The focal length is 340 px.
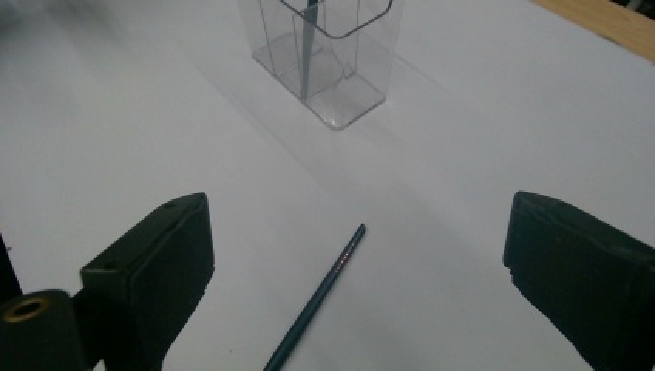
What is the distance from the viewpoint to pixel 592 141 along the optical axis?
261 mm

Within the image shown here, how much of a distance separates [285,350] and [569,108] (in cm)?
28.9

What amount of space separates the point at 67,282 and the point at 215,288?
3.83 inches

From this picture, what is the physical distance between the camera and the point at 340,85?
8.88 inches

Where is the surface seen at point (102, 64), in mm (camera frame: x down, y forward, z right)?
(-116, 315, -212)

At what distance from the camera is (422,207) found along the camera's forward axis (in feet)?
0.771

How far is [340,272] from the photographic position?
214 mm

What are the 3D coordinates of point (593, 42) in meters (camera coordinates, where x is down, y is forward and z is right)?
(-0.138, 0.317, 0.255)

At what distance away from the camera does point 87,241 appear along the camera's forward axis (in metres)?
0.227

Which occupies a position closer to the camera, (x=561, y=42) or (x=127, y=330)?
(x=127, y=330)

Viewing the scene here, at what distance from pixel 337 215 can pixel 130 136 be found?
0.597 feet

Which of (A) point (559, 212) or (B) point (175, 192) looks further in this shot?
(B) point (175, 192)

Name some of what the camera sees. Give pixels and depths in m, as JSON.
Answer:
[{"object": "holder", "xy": [325, 53], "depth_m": 0.205}, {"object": "brush", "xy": [319, 297], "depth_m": 0.204}]

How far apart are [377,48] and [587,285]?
190 millimetres

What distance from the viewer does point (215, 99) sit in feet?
0.949

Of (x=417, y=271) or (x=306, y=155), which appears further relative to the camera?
(x=306, y=155)

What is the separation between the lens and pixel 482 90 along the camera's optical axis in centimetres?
28.8

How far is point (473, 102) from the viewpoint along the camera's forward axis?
281 mm
